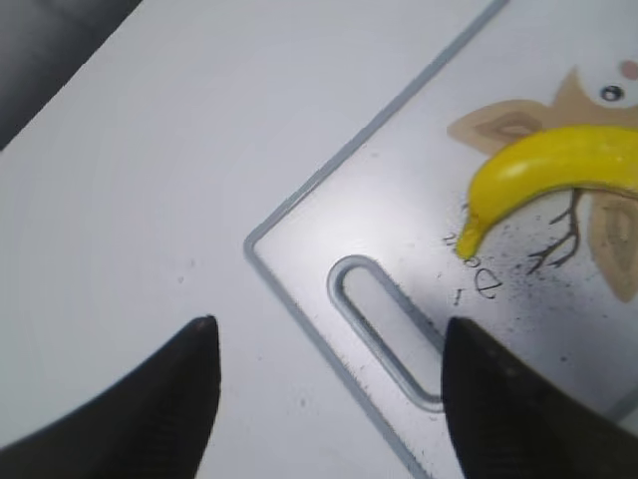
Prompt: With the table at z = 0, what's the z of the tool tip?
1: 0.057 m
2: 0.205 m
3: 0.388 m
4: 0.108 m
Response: 2: 0.205 m

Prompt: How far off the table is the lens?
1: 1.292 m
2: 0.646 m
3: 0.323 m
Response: 3: 0.323 m

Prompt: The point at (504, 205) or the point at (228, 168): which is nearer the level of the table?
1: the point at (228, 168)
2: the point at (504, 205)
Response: 1: the point at (228, 168)

